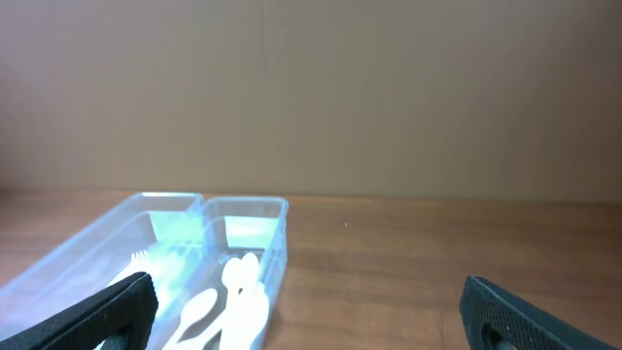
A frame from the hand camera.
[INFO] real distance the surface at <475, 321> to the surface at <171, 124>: 701 mm
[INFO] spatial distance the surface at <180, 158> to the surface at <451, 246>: 582 mm
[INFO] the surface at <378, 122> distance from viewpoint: 597 mm
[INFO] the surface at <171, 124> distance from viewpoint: 681 mm
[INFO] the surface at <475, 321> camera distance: 87 mm
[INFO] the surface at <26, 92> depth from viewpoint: 713 mm
